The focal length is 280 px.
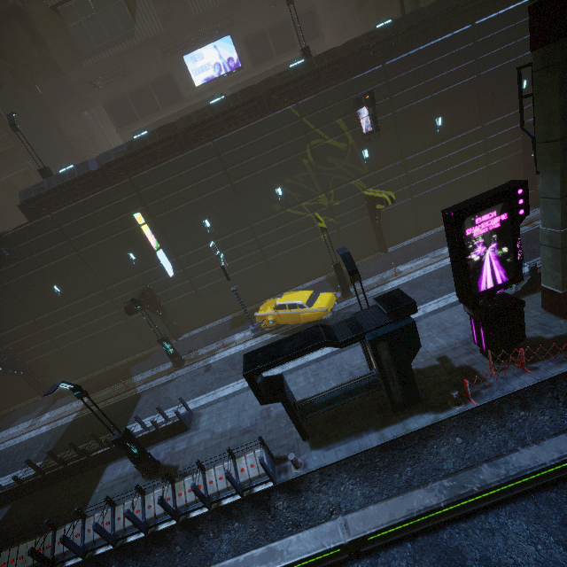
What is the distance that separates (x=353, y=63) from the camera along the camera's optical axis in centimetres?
1828

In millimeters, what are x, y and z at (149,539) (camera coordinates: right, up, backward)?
(-4616, -8790, -9750)

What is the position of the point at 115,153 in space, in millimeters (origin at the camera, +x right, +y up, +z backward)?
(-11196, 8656, -18906)

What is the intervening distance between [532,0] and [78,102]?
43.3 m

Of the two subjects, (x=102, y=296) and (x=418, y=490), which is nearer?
(x=418, y=490)

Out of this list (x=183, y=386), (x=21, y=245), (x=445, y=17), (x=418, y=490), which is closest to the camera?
(x=418, y=490)

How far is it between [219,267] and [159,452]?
1254 centimetres

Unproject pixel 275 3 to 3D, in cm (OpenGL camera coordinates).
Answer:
(-91, 3006, -3048)

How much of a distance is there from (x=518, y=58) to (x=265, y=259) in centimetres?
2165

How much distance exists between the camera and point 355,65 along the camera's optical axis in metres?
18.3

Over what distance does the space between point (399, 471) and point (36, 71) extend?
46637 millimetres

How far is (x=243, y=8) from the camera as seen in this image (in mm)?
28031

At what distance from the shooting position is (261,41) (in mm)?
29281

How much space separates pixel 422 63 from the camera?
18438 millimetres

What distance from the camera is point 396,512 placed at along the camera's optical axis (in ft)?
26.0

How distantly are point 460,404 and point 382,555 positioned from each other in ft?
16.4

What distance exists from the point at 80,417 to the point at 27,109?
103ft

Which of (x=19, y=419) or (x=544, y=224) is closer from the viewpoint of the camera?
(x=544, y=224)

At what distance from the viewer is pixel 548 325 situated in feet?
35.5

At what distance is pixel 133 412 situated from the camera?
647 inches

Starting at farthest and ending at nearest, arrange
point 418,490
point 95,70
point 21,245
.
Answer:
1. point 95,70
2. point 21,245
3. point 418,490

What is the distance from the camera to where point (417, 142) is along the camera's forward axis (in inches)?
793

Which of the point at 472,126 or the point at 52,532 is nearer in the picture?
the point at 52,532
